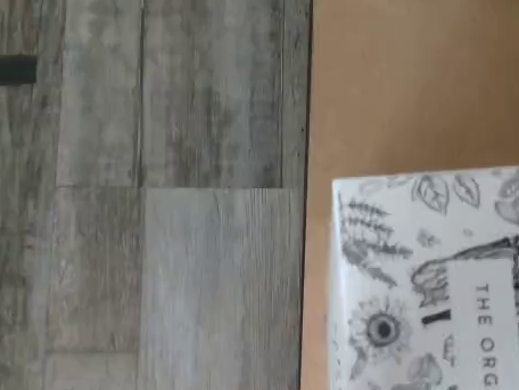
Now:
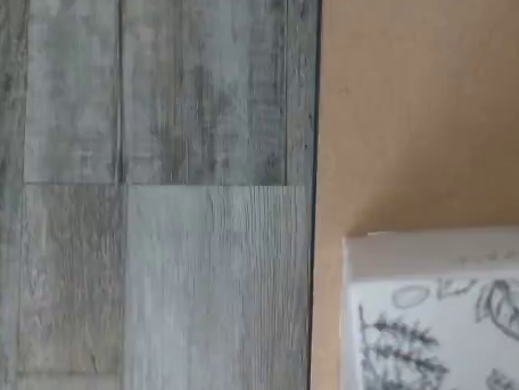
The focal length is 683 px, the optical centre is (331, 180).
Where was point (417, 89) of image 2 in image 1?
[390, 101]
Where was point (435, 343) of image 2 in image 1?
[386, 214]
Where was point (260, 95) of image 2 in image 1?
[259, 112]
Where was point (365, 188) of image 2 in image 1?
hidden
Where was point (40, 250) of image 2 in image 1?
[69, 243]
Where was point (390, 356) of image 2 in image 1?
[358, 223]
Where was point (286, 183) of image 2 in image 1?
[281, 186]
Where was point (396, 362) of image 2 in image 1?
[361, 227]
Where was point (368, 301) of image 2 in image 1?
[344, 190]
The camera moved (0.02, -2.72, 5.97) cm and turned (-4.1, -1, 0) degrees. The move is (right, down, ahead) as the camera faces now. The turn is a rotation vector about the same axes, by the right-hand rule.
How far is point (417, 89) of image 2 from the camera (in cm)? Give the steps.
Match in image 1: (390, 101)
Lens distortion: small
Without the rotation = (390, 101) rotated by (4.1, 1, 0) degrees = (403, 51)
Parallax in y = 51 − 89 = -38 px
Pixels from centre = 51 − 180 = -129 px
Depth = (focal length × move down − pixels from centre × move ahead) / parallax = (683 × (-2.72) − (-129) × 5.97) / (-38) = (-1857.76 − (-770.13)) / (-38) = -1087.63 / (-38) = 28.6 cm
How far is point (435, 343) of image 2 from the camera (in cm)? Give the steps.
Match in image 1: (386, 214)
Lens distortion: small
Without the rotation = (386, 214) rotated by (4.1, 1, 0) degrees = (398, 165)
Parallax in y = 165 − 343 = -178 px
Pixels from centre = 165 − 180 = -15 px
Depth = (focal length × move down − pixels from centre × move ahead) / parallax = (683 × (-2.72) − (-15) × 5.97) / (-178) = (-1857.76 − (-89.55)) / (-178) = -1768.21 / (-178) = 9.9 cm
